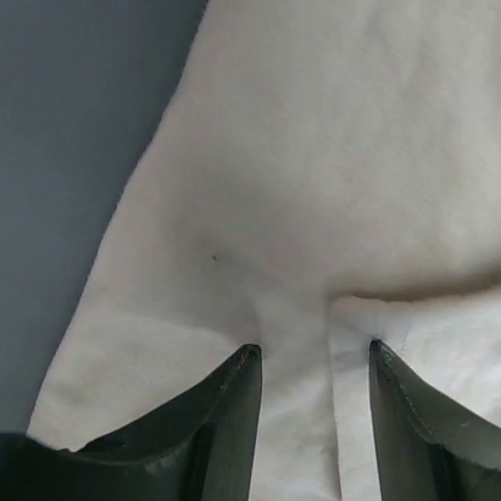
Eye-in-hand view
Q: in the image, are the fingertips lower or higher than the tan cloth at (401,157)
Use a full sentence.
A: The fingertips are lower in the image.
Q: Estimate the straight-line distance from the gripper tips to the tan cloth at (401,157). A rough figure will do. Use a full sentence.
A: The gap from the gripper tips to the tan cloth at (401,157) is around 7 centimeters.
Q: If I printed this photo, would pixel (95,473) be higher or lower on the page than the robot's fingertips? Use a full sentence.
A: Pixel (95,473) is lower in the photo.
